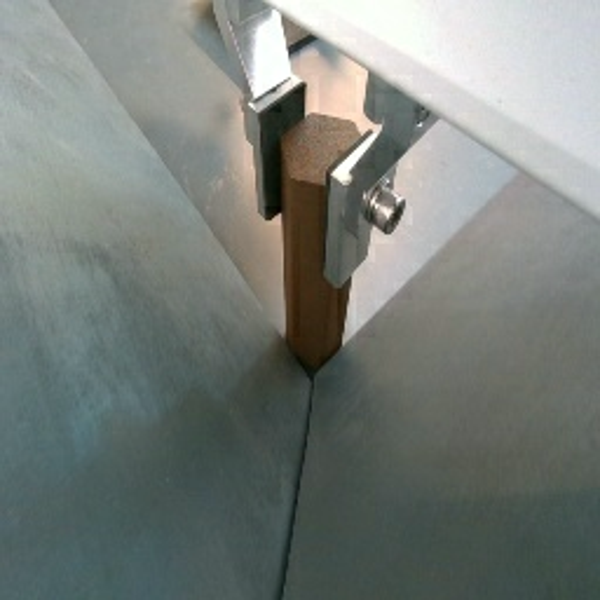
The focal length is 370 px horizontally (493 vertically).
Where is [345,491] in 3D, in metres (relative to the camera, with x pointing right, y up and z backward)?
(0.017, -0.046, -0.118)

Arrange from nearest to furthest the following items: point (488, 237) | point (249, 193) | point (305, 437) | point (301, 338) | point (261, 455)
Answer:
point (261, 455), point (305, 437), point (301, 338), point (488, 237), point (249, 193)

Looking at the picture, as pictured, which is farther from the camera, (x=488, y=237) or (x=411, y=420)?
(x=488, y=237)

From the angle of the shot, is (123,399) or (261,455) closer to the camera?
(123,399)

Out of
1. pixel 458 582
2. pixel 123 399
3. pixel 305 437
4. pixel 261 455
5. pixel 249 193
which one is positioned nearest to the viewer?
pixel 458 582

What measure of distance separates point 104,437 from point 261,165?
86 millimetres

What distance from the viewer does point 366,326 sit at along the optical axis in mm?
205

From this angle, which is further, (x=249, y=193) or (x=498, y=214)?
(x=249, y=193)

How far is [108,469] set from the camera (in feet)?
0.315

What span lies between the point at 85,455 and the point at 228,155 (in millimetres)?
219

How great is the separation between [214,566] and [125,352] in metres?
0.061

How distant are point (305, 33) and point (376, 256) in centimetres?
20.3

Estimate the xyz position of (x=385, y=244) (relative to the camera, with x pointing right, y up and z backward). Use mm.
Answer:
(62, 28, -244)

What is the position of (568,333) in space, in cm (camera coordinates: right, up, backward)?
(8.8, -0.8, -11.6)

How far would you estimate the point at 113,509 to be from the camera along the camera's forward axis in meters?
0.090

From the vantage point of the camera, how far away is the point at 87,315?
0.125 metres

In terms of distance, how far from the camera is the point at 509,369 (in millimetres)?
119

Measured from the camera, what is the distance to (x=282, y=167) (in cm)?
13.5

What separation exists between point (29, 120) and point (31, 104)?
0.060 feet

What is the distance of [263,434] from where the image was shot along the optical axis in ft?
0.465

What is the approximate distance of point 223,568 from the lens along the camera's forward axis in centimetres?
9.8

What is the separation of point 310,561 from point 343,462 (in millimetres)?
31

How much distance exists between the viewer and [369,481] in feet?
0.378
